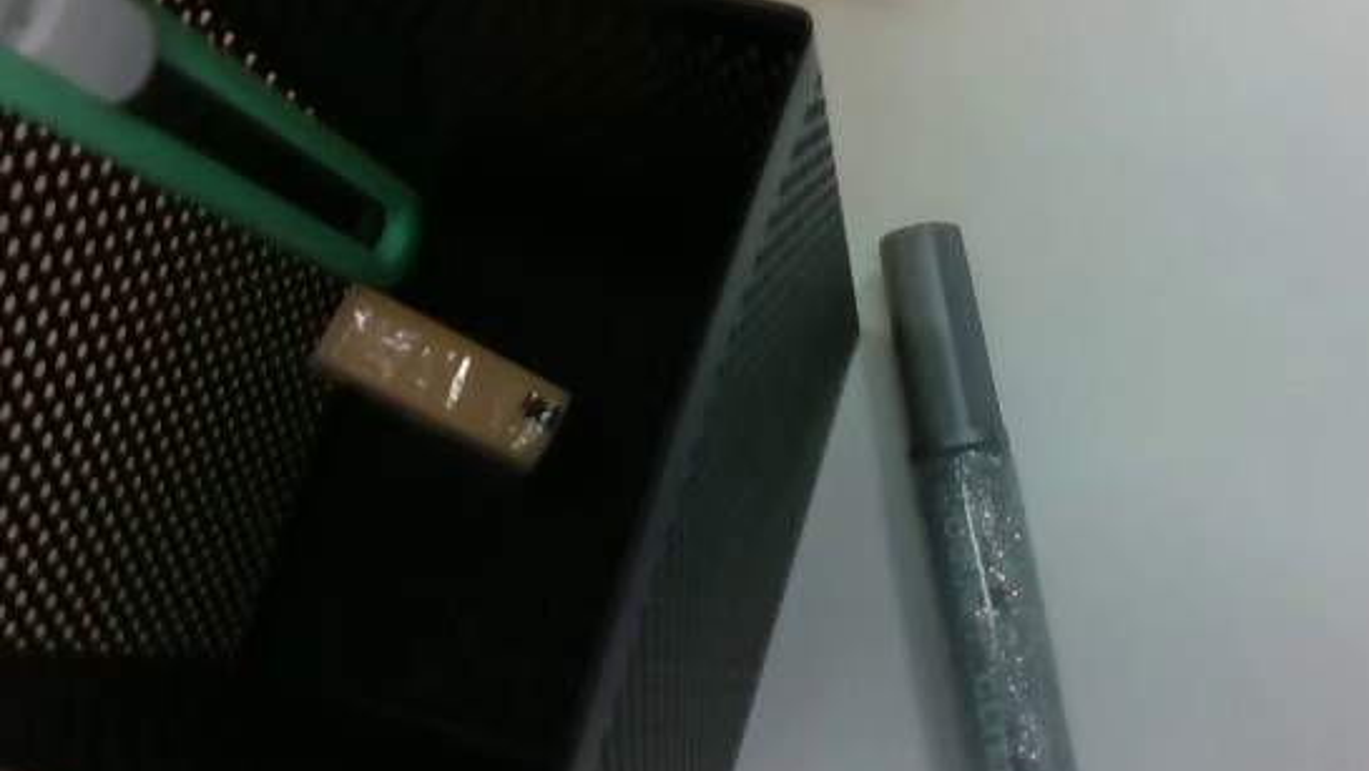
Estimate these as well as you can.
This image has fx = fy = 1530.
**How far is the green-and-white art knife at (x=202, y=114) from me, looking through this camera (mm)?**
around 165 mm

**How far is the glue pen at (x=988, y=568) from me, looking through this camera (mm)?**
around 205 mm

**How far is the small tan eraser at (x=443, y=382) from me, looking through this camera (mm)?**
around 199 mm

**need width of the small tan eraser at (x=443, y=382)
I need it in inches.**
around 0.5 in

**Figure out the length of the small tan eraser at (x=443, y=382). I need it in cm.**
around 3.2 cm

